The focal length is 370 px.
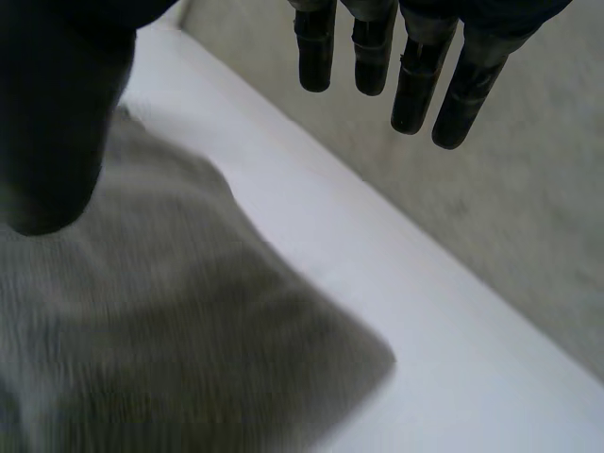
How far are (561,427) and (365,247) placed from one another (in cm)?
28.3

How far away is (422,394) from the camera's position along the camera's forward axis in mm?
312

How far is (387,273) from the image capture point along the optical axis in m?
0.46

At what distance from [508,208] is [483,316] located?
0.20 metres

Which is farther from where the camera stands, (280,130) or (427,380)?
(280,130)

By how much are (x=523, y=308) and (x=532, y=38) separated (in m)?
0.42

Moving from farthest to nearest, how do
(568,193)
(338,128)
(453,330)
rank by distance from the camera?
(338,128) > (568,193) > (453,330)

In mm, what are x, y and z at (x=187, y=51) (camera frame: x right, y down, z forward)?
(-234, -361, 776)

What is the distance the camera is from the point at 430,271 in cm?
54.2

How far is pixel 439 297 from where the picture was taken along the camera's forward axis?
48.5cm

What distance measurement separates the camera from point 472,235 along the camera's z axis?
2.095 ft

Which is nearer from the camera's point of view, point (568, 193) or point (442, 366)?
point (442, 366)

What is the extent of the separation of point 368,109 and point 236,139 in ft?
0.93

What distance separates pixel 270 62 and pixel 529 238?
1.980 ft

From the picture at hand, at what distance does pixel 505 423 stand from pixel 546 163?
40.3 centimetres

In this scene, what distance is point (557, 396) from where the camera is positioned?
1.466 ft

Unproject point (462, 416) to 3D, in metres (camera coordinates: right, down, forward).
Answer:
(0.141, 0.166, 0.317)

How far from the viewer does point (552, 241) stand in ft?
1.90

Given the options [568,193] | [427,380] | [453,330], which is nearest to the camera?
[427,380]

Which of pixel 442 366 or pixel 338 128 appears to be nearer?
pixel 442 366

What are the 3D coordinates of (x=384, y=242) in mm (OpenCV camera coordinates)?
(123, 27, 533)

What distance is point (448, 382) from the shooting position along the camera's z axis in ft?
1.14

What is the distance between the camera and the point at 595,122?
528 millimetres
